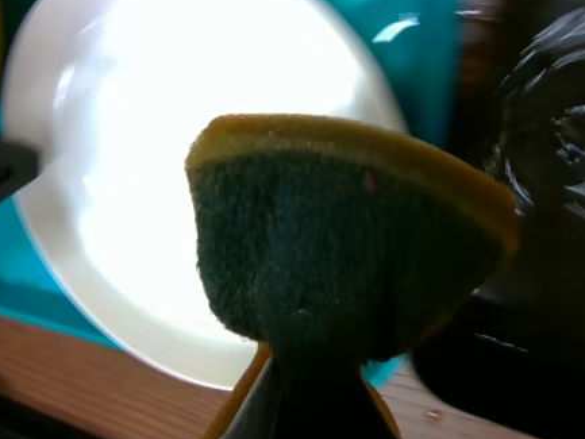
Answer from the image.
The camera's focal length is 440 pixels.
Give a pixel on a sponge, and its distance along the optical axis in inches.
(339, 241), 2.7 in
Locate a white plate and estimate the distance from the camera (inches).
(137, 145), 7.9 in
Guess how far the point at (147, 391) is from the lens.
10.7 in
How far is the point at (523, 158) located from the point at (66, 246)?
8.3 in
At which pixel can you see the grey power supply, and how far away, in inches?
This photo doesn't show any grey power supply.
